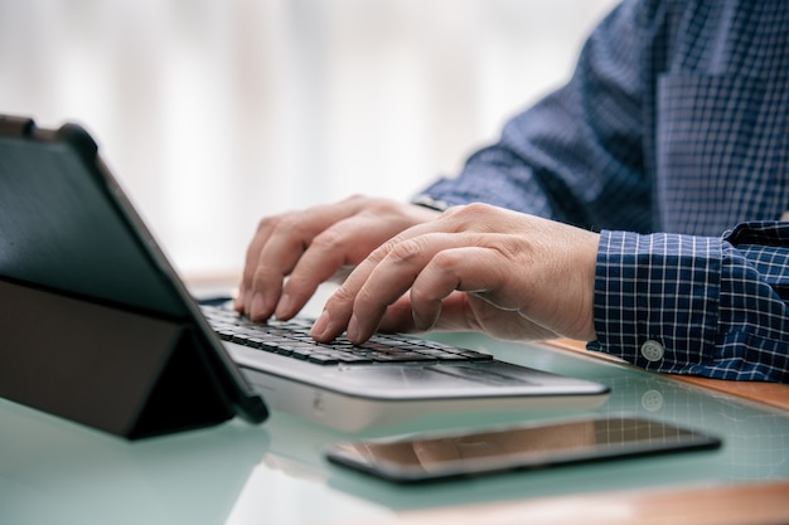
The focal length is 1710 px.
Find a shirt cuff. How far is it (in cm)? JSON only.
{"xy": [658, 300], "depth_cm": 90.4}
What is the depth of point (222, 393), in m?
0.72
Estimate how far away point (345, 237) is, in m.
1.01
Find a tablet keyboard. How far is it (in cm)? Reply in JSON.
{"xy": [335, 349], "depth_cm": 82.4}
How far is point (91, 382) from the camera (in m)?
0.73
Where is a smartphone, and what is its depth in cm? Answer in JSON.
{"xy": [516, 450], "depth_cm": 67.0}
